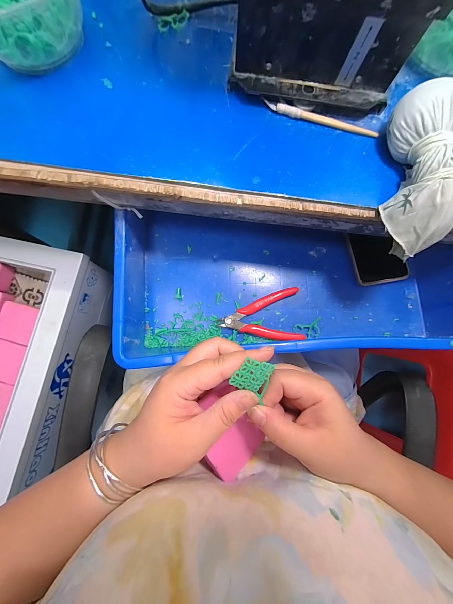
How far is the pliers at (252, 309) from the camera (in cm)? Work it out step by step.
Opposite edges: (216, 321), (305, 338)
Physical size across the view ≈ 13.0 cm
Apparent size = √((305 - 216)² + (338 - 321)²) = 91 px
Focal length ≈ 240 px
Distance = focal length × physical size / apparent size = 240 × 13.0 / 91 = 34.3 cm
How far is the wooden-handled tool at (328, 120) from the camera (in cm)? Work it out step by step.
Opposite edges: (264, 103), (377, 137)
Physical size across the view ≈ 11.8 cm
Apparent size = √((377 - 264)² + (137 - 103)²) = 118 px
Distance = focal length × physical size / apparent size = 240 × 11.8 / 118 = 24.0 cm
